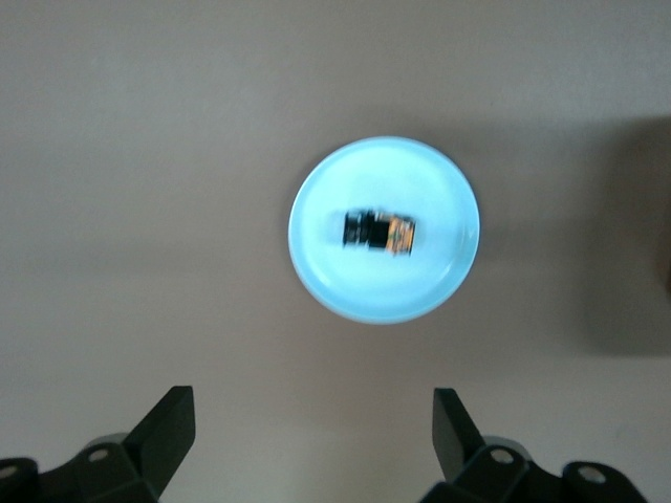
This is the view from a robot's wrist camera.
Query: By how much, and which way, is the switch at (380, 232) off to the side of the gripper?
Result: 0.049 m right.
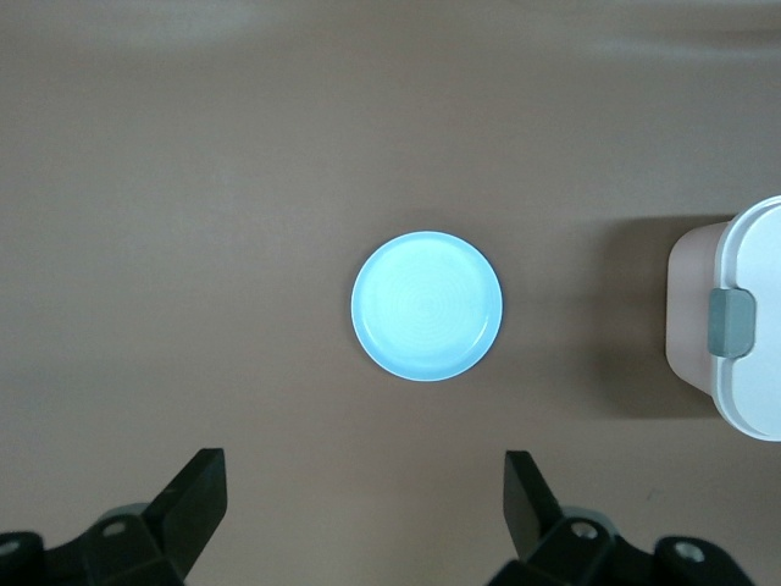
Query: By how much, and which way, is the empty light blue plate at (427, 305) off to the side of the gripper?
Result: 0.051 m right.
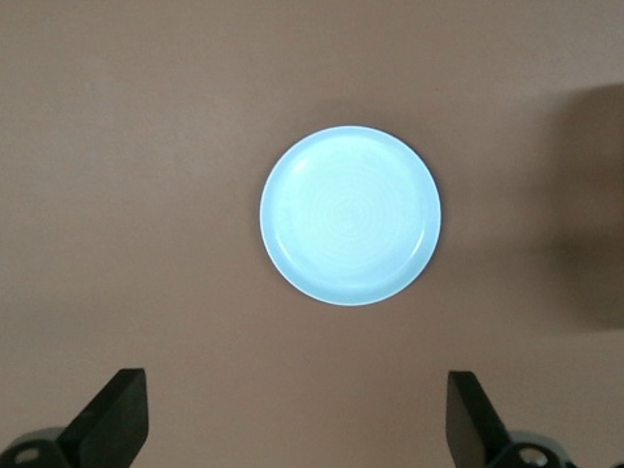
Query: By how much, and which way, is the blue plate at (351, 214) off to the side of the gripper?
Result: 0.034 m right.
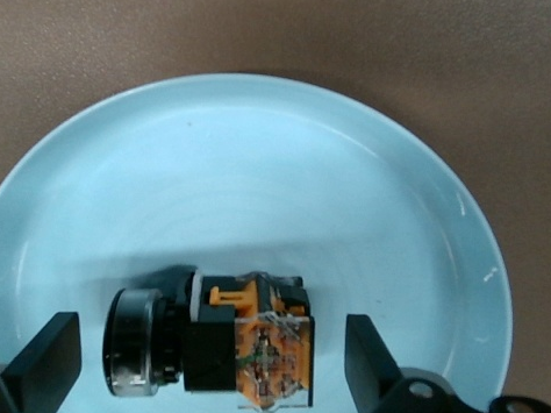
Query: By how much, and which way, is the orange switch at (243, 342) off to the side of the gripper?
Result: 0.011 m right.
